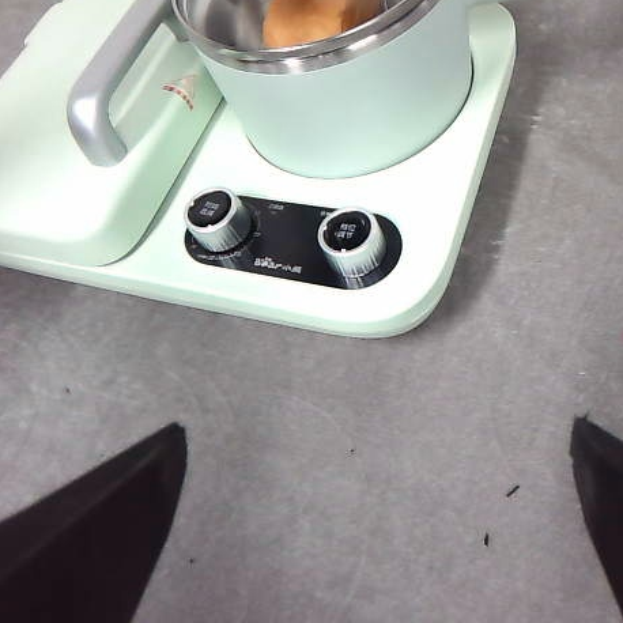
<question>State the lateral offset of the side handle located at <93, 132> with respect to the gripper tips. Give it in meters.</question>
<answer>left 0.161 meters</answer>
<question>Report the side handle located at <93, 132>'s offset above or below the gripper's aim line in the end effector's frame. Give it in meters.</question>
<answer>up 0.031 meters</answer>
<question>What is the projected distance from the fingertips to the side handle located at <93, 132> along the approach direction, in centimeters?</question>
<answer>~25.4 centimeters</answer>
